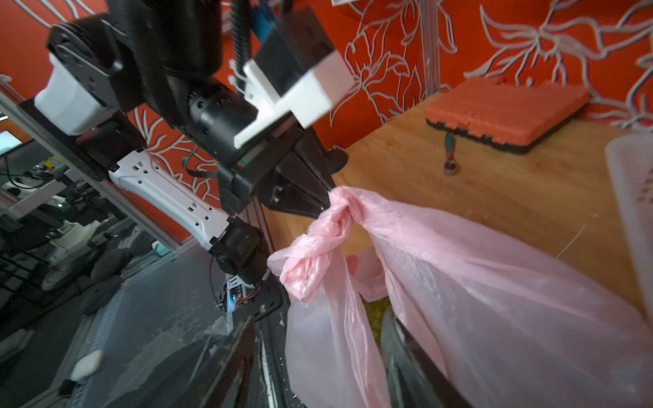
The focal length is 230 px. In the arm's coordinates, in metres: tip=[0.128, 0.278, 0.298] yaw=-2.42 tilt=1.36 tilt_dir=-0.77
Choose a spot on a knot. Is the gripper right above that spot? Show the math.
Knot: pixel (339, 215)
Going straight down, the gripper lands: below the picture
Gap right in the picture ≈ 0.010 m
Gap up in the picture ≈ 0.073 m
Picture right, in the arm's axes = (cos(yaw), sin(yaw)) = (cos(-2.42), sin(-2.42)) = (-0.751, -0.661)
Picture up, in the arm's axes = (-sin(yaw), cos(yaw)) = (0.661, -0.751)
Move = gap right * picture right + gap up * picture up = 0.010 * (-0.751, -0.661) + 0.073 * (0.661, -0.751) = (0.041, -0.061) m
Target = tip + move = (0.128, 0.278) + (0.041, -0.061) = (0.169, 0.217) m
Length of the move = sqrt(0.041^2 + (-0.061)^2) = 0.073 m
Lined up (within 0.02 m)? 0.073 >= 0.02, so no
